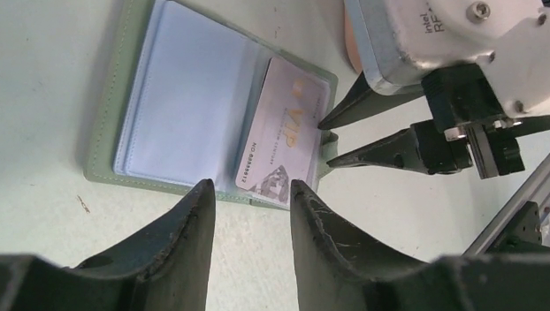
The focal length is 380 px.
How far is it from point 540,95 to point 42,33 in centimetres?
19.2

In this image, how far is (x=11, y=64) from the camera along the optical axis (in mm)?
160

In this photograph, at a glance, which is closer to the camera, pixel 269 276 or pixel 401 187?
pixel 269 276

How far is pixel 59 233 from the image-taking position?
0.583 feet

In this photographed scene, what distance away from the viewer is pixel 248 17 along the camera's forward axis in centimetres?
23.5

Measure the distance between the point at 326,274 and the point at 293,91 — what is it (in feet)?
0.609

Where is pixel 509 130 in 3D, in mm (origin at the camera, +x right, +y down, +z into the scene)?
(90, -10, 150)

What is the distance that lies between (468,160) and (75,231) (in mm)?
181

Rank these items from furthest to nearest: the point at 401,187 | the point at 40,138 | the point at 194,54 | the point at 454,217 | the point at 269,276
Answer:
the point at 454,217
the point at 401,187
the point at 269,276
the point at 194,54
the point at 40,138

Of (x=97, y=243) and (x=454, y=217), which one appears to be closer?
(x=97, y=243)

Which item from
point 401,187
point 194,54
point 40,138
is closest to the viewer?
point 40,138

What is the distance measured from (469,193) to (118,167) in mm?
377

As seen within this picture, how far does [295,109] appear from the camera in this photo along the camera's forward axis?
249 millimetres

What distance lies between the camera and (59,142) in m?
0.175

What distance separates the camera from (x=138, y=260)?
0.074 m

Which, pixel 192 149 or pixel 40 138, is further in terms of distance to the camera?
pixel 192 149

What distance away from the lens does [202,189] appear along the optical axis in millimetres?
129

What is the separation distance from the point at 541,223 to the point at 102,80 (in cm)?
59.0

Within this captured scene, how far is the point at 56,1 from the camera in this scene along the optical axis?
0.169 meters

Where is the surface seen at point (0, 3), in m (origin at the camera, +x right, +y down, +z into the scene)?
(-0.120, -0.066, 0.156)

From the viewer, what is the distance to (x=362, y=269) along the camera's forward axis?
0.067 metres

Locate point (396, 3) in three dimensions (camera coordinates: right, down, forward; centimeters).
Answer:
(3.2, -4.0, 9.9)

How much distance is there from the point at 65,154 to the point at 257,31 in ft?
0.443
